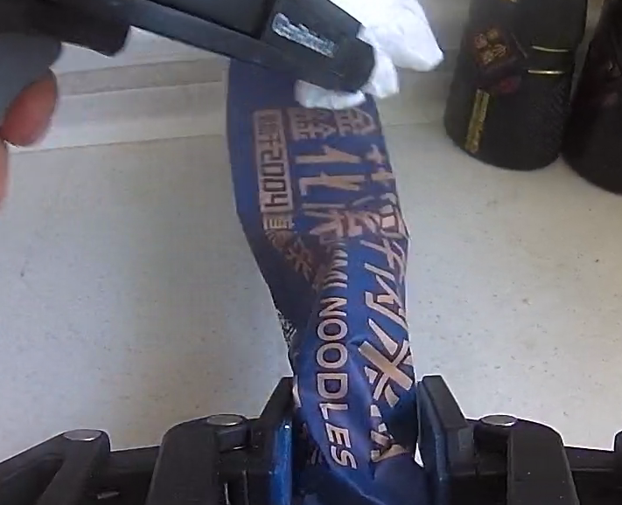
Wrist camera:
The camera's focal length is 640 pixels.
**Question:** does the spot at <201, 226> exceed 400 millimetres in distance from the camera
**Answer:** No

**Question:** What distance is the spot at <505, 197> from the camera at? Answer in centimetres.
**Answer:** 27.5 centimetres

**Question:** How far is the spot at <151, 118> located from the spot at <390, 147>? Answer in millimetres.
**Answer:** 114 millimetres

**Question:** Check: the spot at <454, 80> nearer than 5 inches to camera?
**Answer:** No

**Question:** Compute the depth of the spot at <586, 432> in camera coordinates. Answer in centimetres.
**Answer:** 18.9 centimetres

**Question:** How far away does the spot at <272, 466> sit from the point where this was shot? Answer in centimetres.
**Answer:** 9.5 centimetres

